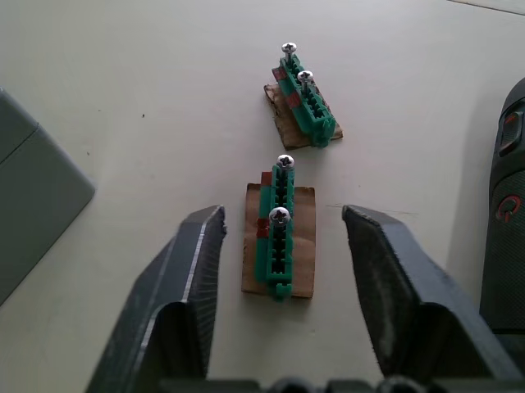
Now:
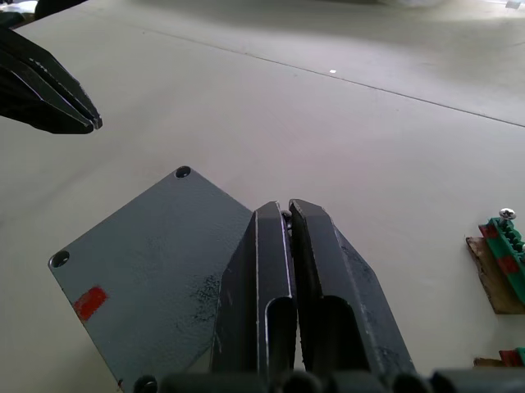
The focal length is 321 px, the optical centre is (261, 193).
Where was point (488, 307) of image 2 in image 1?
[280, 145]
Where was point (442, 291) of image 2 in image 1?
[239, 141]
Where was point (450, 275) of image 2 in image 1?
[248, 124]
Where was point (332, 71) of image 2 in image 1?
out of view
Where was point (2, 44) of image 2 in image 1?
out of view
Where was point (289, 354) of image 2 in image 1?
on the gripper
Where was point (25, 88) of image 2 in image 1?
out of view
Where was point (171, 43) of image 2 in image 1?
out of view
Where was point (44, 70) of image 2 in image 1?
out of view
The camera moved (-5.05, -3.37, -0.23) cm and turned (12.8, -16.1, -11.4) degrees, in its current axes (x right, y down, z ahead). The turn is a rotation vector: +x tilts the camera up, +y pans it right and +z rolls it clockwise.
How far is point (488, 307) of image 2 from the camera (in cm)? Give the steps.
Match in image 1: (280, 145)
Lens distortion: small
Corrected for the turn = (280, 145) rotated by (-12.8, 16.1, 11.4) degrees = (376, 231)
Parallax in x = 376 - 488 = -112 px
Pixels from centre = 376 - 261 = 115 px
Depth = (focal length * move right - pixels from centre * move ahead) / parallax = (321 * (-5.05) - 115 * (-0.23)) / (-112) = (-1621.05 - (-26.45)) / (-112) = -1594.6 / (-112) = 14.2 cm
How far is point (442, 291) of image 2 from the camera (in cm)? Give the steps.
Match in image 1: (239, 141)
Lens distortion: small
Corrected for the turn = (239, 141) rotated by (-12.8, 16.1, 11.4) degrees = (334, 219)
Parallax in x = 334 - 442 = -108 px
Pixels from centre = 334 - 261 = 73 px
Depth = (focal length * move right - pixels from centre * move ahead) / parallax = (321 * (-5.05) - 73 * (-0.23)) / (-108) = (-1621.05 - (-16.79)) / (-108) = -1604.26 / (-108) = 14.9 cm
